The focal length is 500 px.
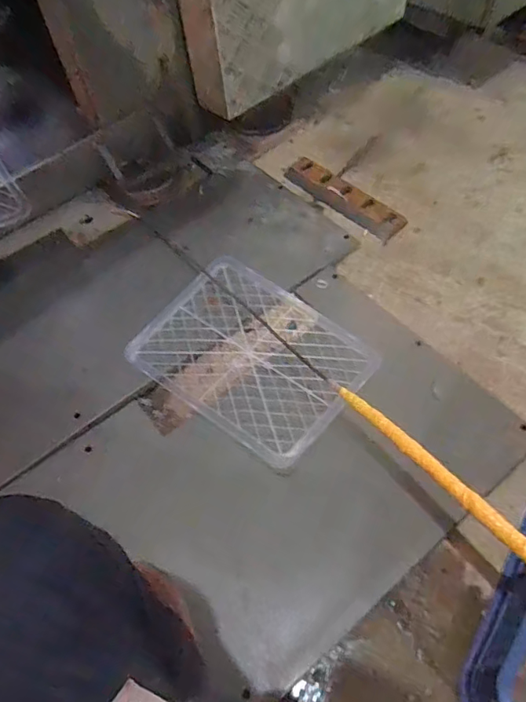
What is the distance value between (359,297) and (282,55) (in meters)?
0.64

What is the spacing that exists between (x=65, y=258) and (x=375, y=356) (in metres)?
0.72

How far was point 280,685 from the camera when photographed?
682 mm

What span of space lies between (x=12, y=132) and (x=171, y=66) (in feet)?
1.32

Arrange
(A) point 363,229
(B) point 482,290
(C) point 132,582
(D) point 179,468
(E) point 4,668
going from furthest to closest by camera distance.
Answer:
(A) point 363,229
(B) point 482,290
(D) point 179,468
(C) point 132,582
(E) point 4,668

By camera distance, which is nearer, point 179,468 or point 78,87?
point 179,468

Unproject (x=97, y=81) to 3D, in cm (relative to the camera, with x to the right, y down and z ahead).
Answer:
(-37.7, -61.5, 114.9)

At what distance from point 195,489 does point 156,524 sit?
8.1 centimetres

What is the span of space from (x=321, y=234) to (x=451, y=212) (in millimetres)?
327

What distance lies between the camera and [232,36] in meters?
1.05

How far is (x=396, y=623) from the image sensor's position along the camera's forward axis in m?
0.74

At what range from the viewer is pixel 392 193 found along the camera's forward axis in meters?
1.25

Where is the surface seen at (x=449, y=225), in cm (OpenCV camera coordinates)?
(43.7, -29.3, 118.1)

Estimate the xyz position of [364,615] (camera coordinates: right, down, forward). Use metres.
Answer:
(0.145, 0.376, 0.718)

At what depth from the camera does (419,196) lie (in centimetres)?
123.5

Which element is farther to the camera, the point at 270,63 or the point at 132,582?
the point at 270,63

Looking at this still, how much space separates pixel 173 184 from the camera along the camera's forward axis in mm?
1256

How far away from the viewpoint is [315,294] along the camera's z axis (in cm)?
104.5

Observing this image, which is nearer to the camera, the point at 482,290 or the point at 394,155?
the point at 482,290

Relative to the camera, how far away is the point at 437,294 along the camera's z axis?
41.35 inches

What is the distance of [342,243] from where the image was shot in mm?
1131

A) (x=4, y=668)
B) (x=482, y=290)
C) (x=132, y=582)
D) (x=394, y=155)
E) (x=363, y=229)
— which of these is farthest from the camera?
(x=394, y=155)

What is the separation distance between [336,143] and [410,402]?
0.80 metres
